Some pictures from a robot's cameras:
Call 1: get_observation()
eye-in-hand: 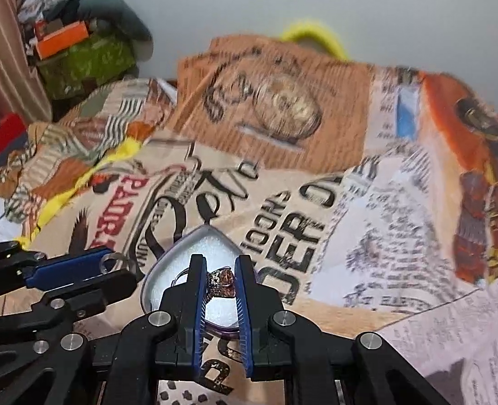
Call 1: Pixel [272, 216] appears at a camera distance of 29.0 cm.
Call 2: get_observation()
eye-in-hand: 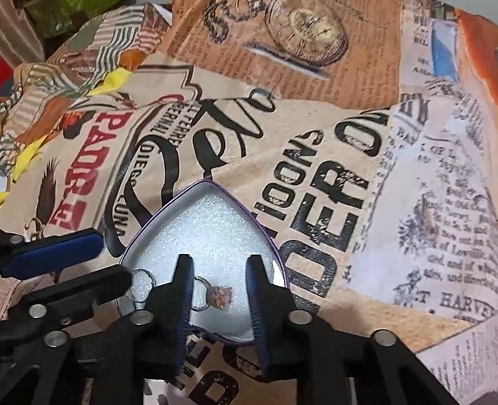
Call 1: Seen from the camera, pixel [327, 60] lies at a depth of 58.3 cm.
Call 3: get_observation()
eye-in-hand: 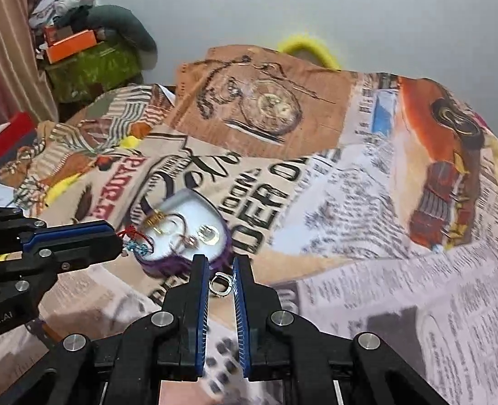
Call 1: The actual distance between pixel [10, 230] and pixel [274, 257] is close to 64.5 cm.
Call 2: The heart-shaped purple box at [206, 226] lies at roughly 17.0 cm from the camera.
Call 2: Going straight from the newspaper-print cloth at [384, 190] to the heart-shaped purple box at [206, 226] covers 13.0 cm.
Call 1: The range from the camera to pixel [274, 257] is 26.2 cm.
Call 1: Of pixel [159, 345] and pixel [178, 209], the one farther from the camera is pixel [178, 209].
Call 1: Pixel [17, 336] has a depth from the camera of 7.9 cm.
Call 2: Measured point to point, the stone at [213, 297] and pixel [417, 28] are 56.8 cm apart.
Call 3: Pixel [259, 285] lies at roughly 9.8 cm from the camera.
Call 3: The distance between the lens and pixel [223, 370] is 17.6 cm.
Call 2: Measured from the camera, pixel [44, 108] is 53.6 cm away.
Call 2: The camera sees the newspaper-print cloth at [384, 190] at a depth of 19.2 cm.
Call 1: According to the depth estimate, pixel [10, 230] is 50.2 cm from the camera.
